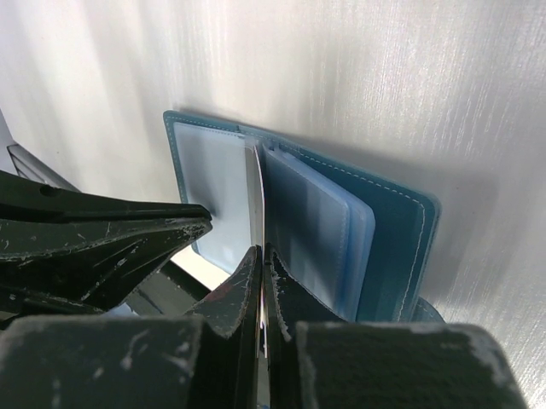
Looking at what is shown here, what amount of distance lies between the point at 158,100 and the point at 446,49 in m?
0.17

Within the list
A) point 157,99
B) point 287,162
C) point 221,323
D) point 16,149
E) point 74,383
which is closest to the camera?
point 74,383

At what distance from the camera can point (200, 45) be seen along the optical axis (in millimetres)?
161

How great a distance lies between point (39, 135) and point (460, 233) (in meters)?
0.50

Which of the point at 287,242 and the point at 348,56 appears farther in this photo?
the point at 287,242

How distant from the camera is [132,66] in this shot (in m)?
0.21

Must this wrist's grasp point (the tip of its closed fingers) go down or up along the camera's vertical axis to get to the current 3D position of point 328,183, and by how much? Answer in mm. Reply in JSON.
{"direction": "up", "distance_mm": 29}

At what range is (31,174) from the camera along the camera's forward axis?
0.57 m

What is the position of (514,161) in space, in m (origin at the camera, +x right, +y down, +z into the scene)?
(0.068, -0.013, 0.093)

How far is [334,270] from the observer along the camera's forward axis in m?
0.12

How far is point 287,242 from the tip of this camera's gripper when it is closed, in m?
0.01

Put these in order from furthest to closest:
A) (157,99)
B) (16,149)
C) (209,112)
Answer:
(16,149), (157,99), (209,112)

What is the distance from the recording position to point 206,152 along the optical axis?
18.0 cm

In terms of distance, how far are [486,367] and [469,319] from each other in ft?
0.35

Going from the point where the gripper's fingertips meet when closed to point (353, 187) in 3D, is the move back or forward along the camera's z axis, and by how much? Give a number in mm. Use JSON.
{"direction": "back", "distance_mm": 26}

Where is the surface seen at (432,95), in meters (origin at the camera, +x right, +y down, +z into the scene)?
(0.048, -0.034, 0.100)

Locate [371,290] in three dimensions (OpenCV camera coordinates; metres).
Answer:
(0.039, 0.033, 0.132)

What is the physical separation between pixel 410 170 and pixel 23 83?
0.46m

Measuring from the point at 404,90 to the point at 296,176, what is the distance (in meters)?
0.05

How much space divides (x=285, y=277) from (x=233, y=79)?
9.8 centimetres

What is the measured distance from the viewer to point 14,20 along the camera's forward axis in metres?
0.33

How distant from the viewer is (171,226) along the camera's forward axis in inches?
7.10

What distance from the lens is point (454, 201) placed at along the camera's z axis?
4.26 inches

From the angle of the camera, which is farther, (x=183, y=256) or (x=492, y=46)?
(x=183, y=256)

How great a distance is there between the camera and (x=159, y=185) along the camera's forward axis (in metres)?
0.25

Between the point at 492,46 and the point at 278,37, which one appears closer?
the point at 492,46

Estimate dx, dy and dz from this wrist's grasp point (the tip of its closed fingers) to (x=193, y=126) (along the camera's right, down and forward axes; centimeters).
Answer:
(-3.9, -6.3, 3.0)
